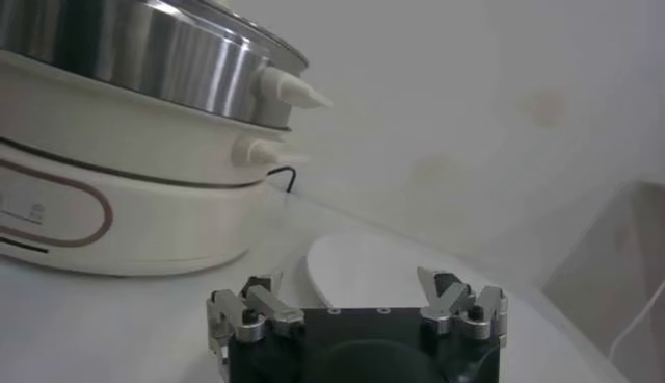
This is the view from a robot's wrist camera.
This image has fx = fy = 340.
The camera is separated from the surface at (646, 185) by 59.6 centimeters.
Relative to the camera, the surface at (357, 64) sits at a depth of 66.9 centimeters.
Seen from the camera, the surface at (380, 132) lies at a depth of 67.0 centimeters.
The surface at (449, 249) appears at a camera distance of 67.9 centimeters.
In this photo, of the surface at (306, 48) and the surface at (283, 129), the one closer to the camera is the surface at (283, 129).
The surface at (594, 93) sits 59.0 centimeters from the camera.
